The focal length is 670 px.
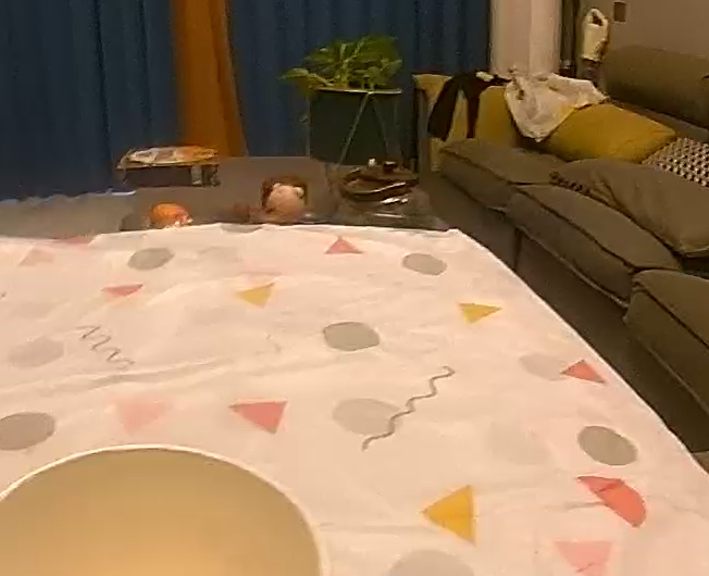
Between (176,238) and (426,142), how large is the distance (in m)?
2.400

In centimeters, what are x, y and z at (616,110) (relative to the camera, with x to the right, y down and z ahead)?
(103.2, -70.4, 239.7)

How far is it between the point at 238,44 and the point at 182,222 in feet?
7.135

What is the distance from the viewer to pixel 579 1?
3.169 meters

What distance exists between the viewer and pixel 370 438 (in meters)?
0.297

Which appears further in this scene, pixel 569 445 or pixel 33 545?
pixel 569 445

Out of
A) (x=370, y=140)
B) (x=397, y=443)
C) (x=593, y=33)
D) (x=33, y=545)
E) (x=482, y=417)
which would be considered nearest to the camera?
(x=33, y=545)

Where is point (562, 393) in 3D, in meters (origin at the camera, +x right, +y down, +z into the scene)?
(0.116, 0.052, 0.356)

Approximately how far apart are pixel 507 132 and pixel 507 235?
694 millimetres

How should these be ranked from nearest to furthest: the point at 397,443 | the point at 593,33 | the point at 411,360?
the point at 397,443 → the point at 411,360 → the point at 593,33

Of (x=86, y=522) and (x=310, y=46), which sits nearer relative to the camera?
(x=86, y=522)

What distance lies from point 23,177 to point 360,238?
9.604 ft

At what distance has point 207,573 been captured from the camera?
138mm

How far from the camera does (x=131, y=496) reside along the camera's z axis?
5.39 inches

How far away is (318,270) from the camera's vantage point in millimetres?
480

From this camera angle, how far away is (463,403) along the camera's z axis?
33.4cm

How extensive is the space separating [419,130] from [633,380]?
1683 mm

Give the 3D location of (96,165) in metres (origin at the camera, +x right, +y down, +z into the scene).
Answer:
(-1.201, -0.624, 3.056)

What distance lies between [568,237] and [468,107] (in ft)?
3.575

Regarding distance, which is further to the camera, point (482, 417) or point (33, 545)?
point (482, 417)

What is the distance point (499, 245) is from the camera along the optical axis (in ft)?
7.292

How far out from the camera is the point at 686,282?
1432 mm

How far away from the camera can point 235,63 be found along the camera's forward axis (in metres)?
3.082
